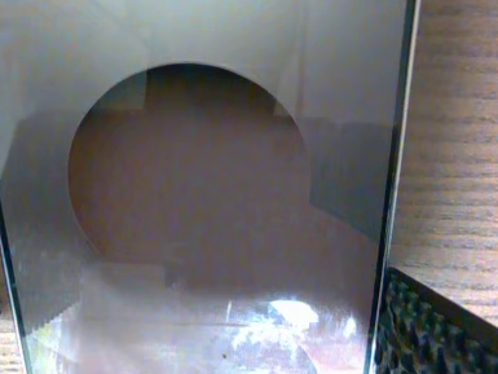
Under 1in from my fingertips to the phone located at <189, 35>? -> No
